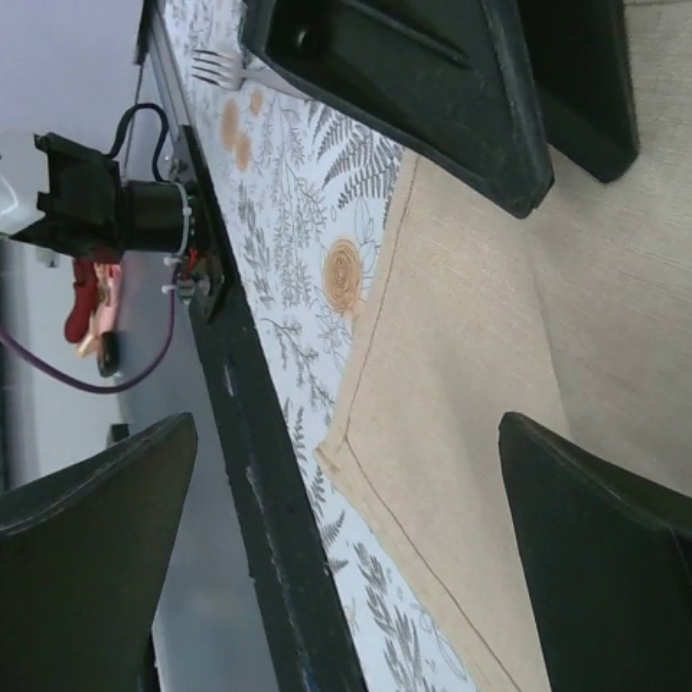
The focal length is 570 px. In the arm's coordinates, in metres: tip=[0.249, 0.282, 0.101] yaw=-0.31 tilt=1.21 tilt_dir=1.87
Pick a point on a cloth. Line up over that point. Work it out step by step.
Cloth: pixel (633, 316)
Where the gripper would land: (544, 408)
Offset right in the image ≈ 0.032 m
Offset up in the image ≈ 0.030 m
Image right, in the arm's axes = (cos(yaw), sin(yaw)) = (cos(-0.31), sin(-0.31)) = (0.952, -0.305)
Image up, in the arm's axes = (-sin(yaw), cos(yaw)) = (0.305, 0.952)
Move = offset right × image right + offset up × image up = 0.032 × (0.952, -0.305) + 0.030 × (0.305, 0.952) = (0.040, 0.019) m
New position = tip + move = (0.249, 0.282) + (0.040, 0.019) = (0.289, 0.301) m
Length of the move = √(0.040² + 0.019²) = 0.044 m
Already lined up (within 0.02 m)? 0.044 ≥ 0.02, so no
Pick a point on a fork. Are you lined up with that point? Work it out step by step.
Fork: pixel (216, 68)
Where the gripper would land: (544, 408)
Offset right in the image ≈ -0.294 m
Offset up in the image ≈ 0.237 m
Image right, in the arm's axes = (cos(yaw), sin(yaw)) = (cos(-0.31), sin(-0.31)) = (0.952, -0.305)
Image up, in the arm's axes = (-sin(yaw), cos(yaw)) = (0.305, 0.952)
Move = offset right × image right + offset up × image up = -0.294 × (0.952, -0.305) + 0.237 × (0.305, 0.952) = (-0.208, 0.315) m
New position = tip + move = (0.249, 0.282) + (-0.208, 0.315) = (0.041, 0.597) m
Length of the move = √((-0.208)² + 0.315²) = 0.377 m
Lined up (within 0.02 m)? 0.377 ≥ 0.02, so no
